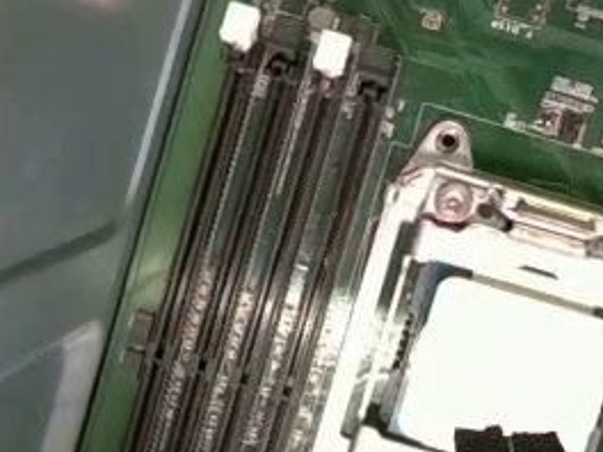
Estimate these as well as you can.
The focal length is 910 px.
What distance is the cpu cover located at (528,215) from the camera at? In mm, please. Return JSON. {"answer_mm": 200}
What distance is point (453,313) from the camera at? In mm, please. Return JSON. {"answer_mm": 204}
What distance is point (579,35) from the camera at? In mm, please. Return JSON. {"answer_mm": 196}
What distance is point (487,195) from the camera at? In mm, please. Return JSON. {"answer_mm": 201}
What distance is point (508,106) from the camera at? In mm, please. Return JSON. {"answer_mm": 202}
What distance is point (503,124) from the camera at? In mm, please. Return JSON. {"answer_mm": 203}
